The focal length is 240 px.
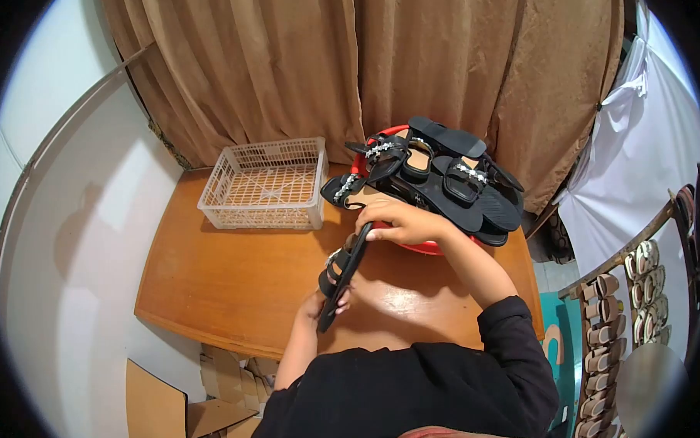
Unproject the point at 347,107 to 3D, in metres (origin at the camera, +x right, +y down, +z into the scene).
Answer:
(-0.009, -0.355, 0.703)

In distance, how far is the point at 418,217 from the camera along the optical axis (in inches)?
13.32

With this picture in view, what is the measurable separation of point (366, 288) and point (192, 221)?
765 millimetres

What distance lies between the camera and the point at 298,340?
409mm

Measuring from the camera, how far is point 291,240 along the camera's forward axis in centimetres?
77.9

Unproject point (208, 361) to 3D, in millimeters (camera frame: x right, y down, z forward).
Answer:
(-854, 858, 1052)

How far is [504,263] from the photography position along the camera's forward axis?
672 mm

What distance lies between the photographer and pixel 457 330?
569 millimetres

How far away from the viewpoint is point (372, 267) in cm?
71.3

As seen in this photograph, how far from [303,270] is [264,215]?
0.235 meters

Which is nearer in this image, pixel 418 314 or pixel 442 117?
pixel 418 314

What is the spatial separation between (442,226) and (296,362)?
36.4cm

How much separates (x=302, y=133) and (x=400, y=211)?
62.3 centimetres

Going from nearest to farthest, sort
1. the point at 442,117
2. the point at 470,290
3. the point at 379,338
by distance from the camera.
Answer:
the point at 470,290 → the point at 379,338 → the point at 442,117

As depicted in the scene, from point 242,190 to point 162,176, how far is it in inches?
19.23

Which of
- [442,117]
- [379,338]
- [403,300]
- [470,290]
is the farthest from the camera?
[442,117]

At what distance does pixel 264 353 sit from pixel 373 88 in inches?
33.85

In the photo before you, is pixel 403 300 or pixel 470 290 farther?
pixel 403 300

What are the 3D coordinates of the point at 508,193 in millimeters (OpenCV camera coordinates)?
(417, -65, 521)

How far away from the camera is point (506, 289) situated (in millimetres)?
312

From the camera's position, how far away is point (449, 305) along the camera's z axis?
0.621 m

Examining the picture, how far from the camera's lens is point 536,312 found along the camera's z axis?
1.810 ft

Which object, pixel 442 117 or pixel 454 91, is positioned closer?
pixel 454 91
